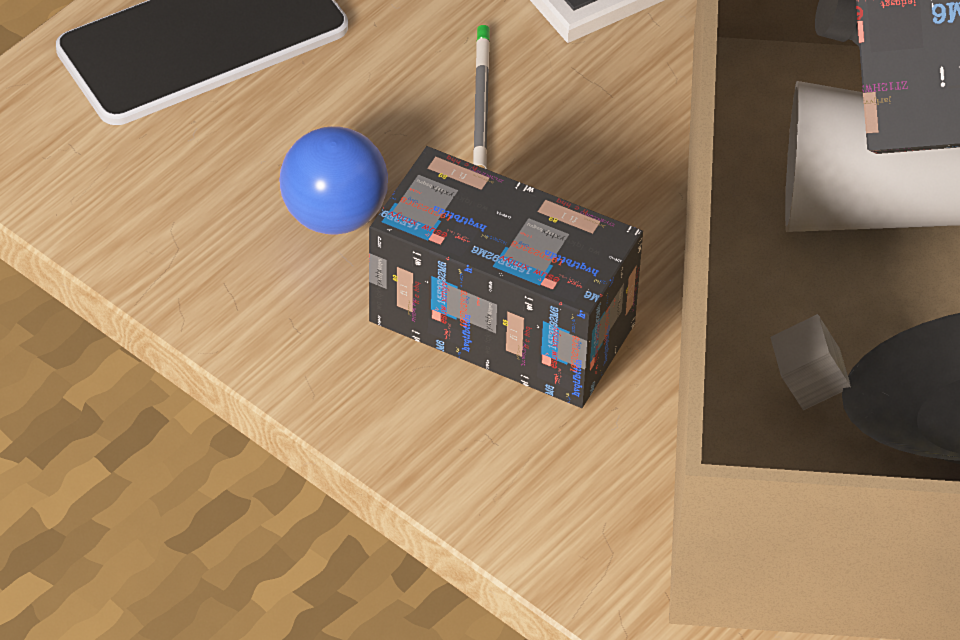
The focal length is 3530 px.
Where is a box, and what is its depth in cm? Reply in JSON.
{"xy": [504, 276], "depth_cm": 174.7}
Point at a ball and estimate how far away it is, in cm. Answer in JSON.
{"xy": [333, 180], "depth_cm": 181.9}
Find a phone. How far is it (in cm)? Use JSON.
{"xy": [188, 48], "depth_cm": 193.3}
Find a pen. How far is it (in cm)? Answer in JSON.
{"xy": [481, 96], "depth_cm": 191.7}
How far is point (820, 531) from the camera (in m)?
1.642
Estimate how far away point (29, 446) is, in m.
2.855
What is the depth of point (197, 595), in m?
2.766
